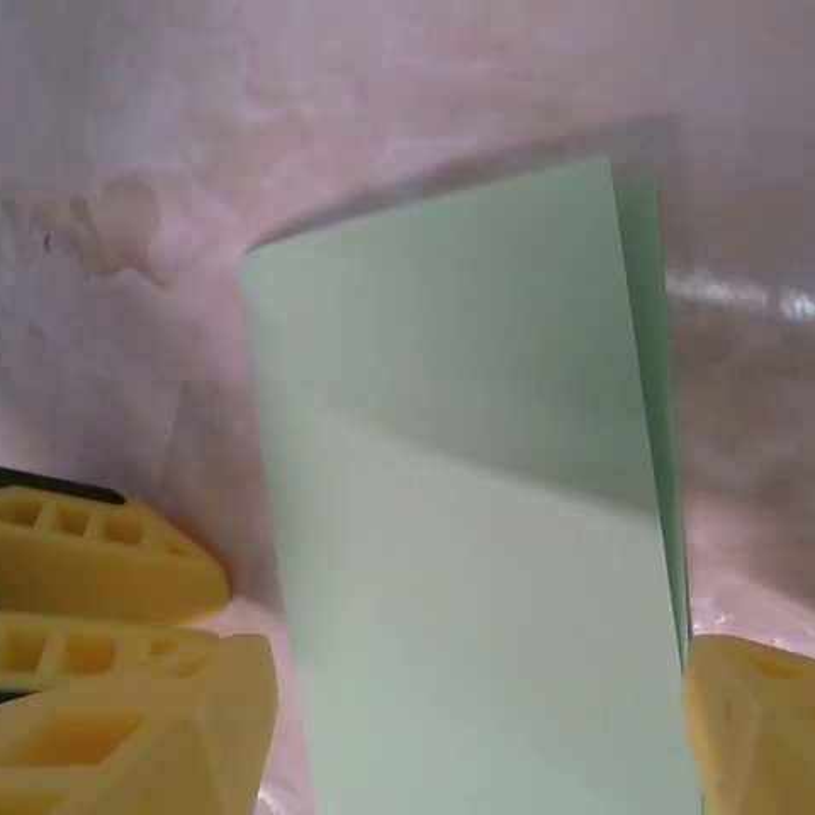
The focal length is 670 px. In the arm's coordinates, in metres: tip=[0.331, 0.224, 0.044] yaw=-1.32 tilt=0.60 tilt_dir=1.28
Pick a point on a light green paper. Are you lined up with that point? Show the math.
Light green paper: pixel (455, 450)
Going straight down, the gripper lands at: (574, 582)
Offset right in the image ≈ -0.024 m
Offset up in the image ≈ 0.023 m
Image right, in the arm's axes = (cos(yaw), sin(yaw)) = (cos(-1.32), sin(-1.32)) = (0.248, -0.969)
Image up, in the arm's axes = (-sin(yaw), cos(yaw)) = (0.969, 0.248)
Move = offset right * image right + offset up * image up = -0.024 * (0.248, -0.969) + 0.023 * (0.969, 0.248) = (0.016, 0.029) m
Target = tip + move = (0.331, 0.224) + (0.016, 0.029) = (0.347, 0.253) m
Length of the move = sqrt(0.016^2 + 0.029^2) = 0.033 m
Lined up (within 0.02 m)? 0.033 >= 0.02, so no
